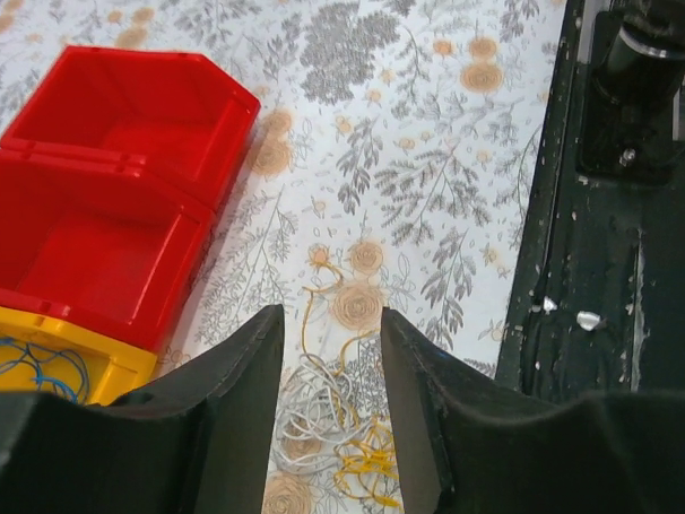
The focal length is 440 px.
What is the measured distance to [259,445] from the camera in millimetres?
102

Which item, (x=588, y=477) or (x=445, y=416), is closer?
(x=588, y=477)

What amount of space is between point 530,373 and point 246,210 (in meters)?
0.263

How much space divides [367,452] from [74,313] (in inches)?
8.44

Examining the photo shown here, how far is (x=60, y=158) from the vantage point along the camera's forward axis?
0.340m

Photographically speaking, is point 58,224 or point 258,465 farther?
point 58,224

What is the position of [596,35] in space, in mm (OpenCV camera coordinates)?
(253, -221, 444)

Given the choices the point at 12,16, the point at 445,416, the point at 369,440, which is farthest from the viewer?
the point at 12,16

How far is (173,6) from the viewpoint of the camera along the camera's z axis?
539 mm

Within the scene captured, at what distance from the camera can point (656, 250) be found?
33.7cm

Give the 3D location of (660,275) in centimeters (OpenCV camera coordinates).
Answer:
(23.6, 1.3, 32.8)

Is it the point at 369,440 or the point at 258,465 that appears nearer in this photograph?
the point at 258,465

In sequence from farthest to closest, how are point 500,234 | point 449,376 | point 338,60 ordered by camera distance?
point 338,60 → point 500,234 → point 449,376

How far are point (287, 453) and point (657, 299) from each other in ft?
0.937

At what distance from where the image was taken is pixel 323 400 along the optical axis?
1.029 ft

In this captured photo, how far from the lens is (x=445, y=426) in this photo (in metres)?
0.061

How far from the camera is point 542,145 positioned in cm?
39.1

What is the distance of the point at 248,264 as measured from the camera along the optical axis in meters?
0.370

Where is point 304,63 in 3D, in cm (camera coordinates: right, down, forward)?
(-4.0, -20.4, 46.8)

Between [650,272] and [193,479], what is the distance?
368mm

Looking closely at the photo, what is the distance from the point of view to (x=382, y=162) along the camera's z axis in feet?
1.314

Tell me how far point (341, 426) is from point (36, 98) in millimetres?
369

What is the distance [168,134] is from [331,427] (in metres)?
0.322
